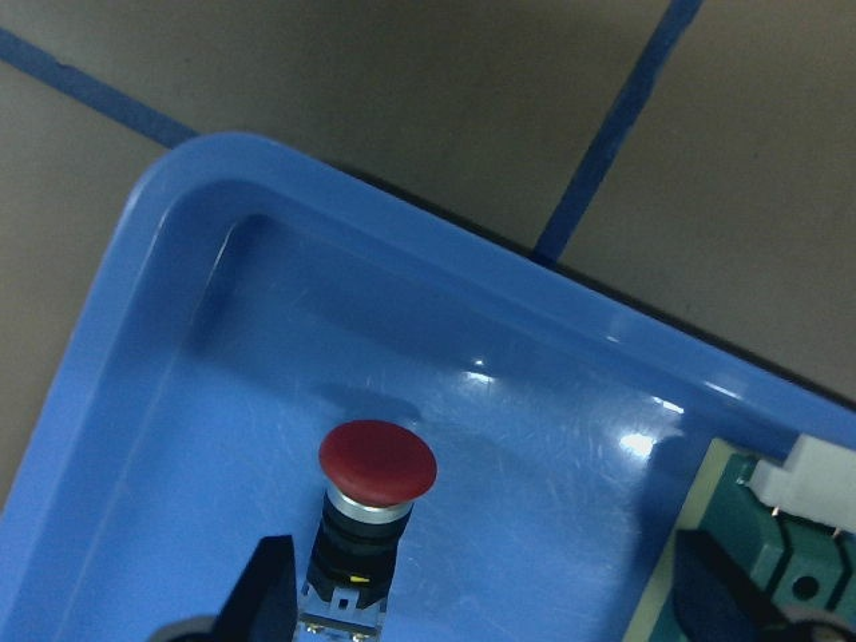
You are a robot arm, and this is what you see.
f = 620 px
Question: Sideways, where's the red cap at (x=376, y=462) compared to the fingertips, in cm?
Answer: left by 3.0

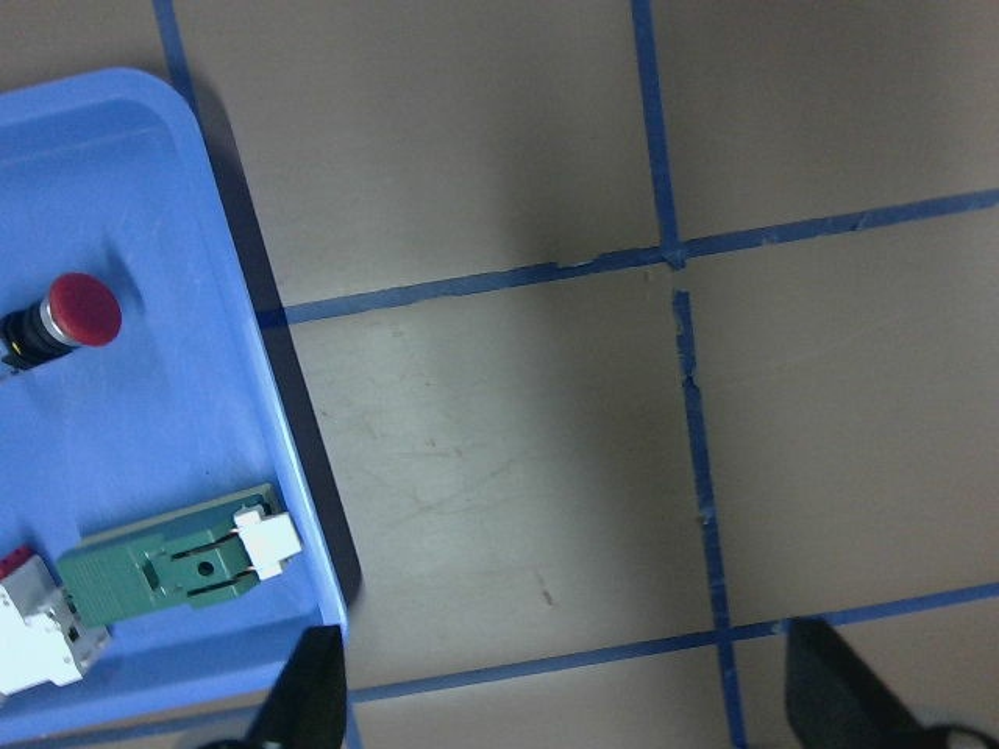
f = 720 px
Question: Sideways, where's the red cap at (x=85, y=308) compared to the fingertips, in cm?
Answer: left by 21.9

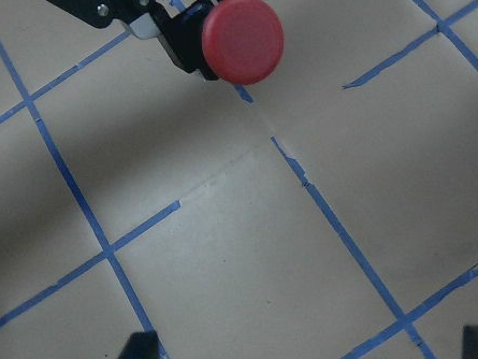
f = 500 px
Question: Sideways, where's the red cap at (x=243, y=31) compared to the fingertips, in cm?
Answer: left by 2.5

